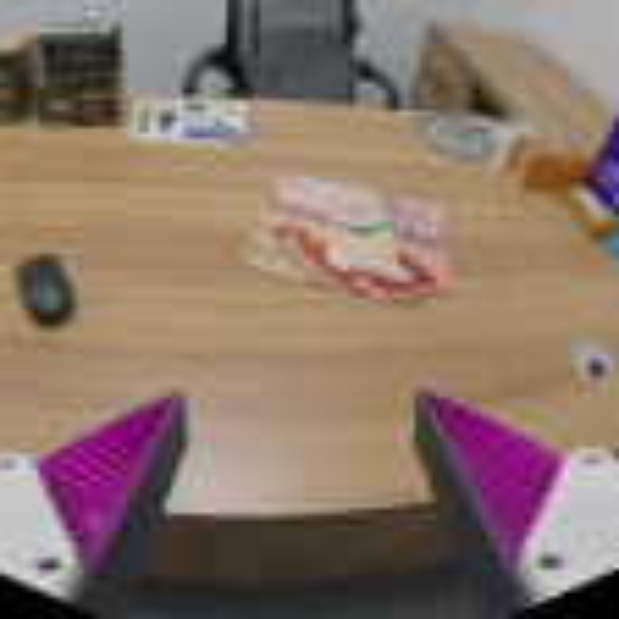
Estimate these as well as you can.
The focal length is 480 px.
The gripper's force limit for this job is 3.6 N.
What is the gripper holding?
Nothing; its jaws are open and empty.

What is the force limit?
3.6 N

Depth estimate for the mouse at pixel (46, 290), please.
around 47.0 centimetres

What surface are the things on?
A wooden desk

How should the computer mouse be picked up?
Grip it gently by its two long sides, without pressing its buttons.

